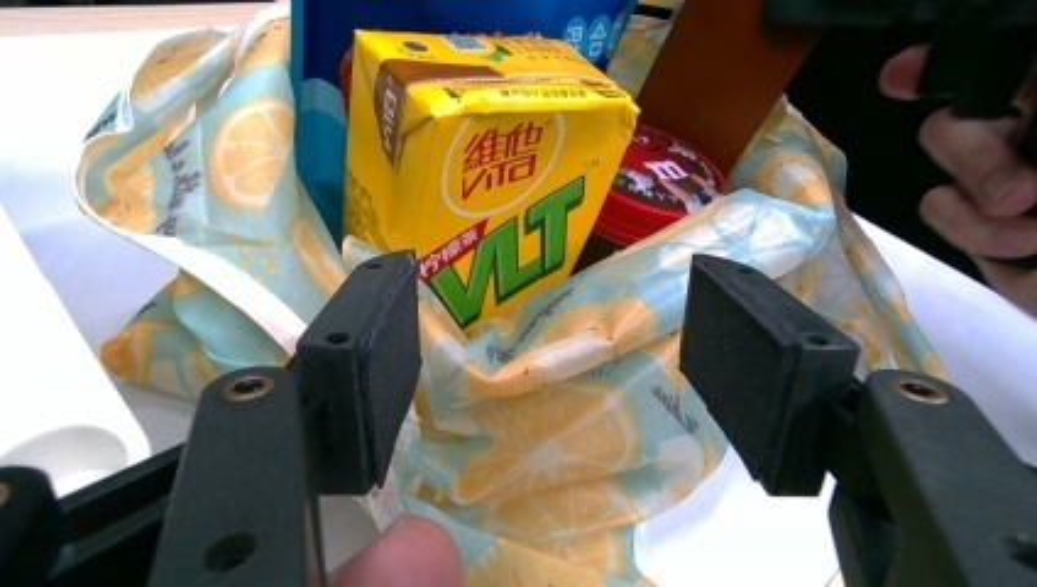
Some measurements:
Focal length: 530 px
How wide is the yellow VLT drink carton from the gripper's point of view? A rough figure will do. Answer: The real width of the yellow VLT drink carton is roughly 72 mm.
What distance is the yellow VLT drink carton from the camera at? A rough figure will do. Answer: Relative to the camera, the yellow VLT drink carton sits at a depth of 115 mm.
